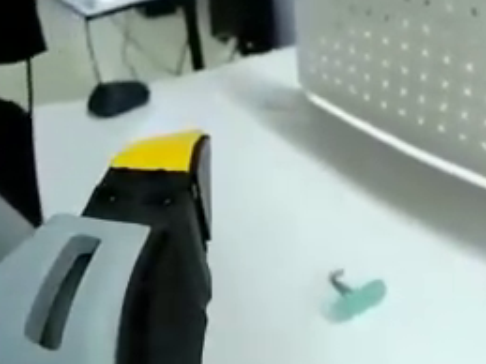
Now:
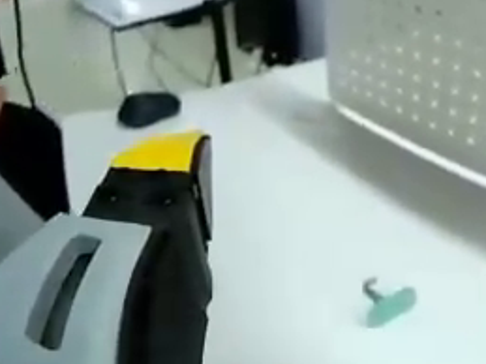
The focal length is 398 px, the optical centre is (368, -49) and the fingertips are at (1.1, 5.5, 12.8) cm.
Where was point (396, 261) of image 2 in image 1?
[366, 252]
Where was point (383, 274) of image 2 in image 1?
[351, 266]
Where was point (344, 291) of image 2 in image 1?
[312, 284]
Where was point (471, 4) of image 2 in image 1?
out of view
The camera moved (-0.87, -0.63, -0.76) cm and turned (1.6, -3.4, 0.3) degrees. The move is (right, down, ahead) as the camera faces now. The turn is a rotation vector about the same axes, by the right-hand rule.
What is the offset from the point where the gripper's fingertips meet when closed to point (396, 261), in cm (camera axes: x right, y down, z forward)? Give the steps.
Same point in image 1: (366, 252)
Lens distortion: too large to triangulate
Depth: about 25.4 cm
Right of the camera: about 2.4 cm
Down from the camera: about 25.6 cm
Offset = (right, down, depth) - fingertips = (2.4, 25.6, 25.4) - (1.1, 5.5, 12.8) = (1.3, 20.1, 12.6) cm
Is that point where the fingertips would close? no
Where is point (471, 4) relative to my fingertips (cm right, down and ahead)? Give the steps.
Same point in image 1: out of view, so can't triangulate
Depth: about 35.6 cm
Right of the camera: about 9.6 cm
Down from the camera: about 4.9 cm
Offset = (right, down, depth) - fingertips = (9.6, 4.9, 35.6) - (1.1, 5.5, 12.8) = (8.5, -0.6, 22.8) cm
Is that point where the fingertips would close? no
